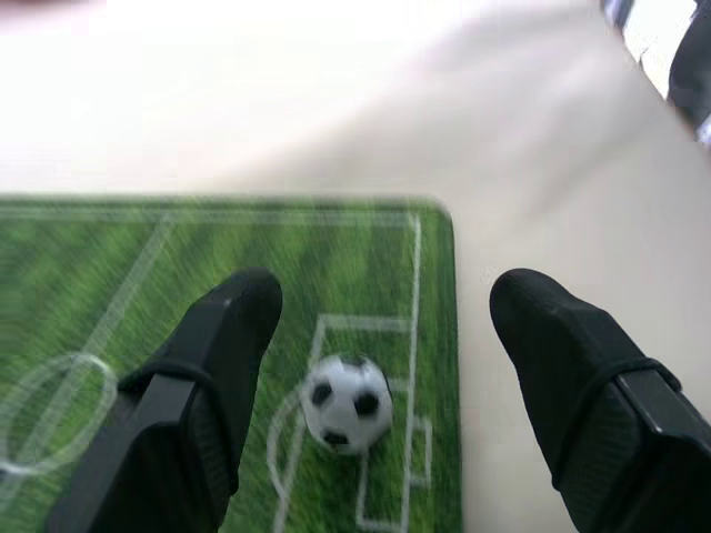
Prompt: How much farther from the camera is point (443,150) than point (112,292)? Use cm. Leave out the unit.
Response: 4.1

Prompt: How far does the camera sit from point (490,26)? Use cm. Leave out the unit.
Response: 31.3

Prompt: point (266,462) or point (582,208) nearer to camera
Response: point (266,462)

Prompt: depth of point (494,264)
Use cm. Leave out the unit.
Response: 15.7

Prompt: distance camera point (427,190)
Use cm. Leave out the unit.
Response: 19.2

Prompt: Calculate the distance from point (112,292) to point (427,190). Use cm. Leave out the unit.
Response: 13.6

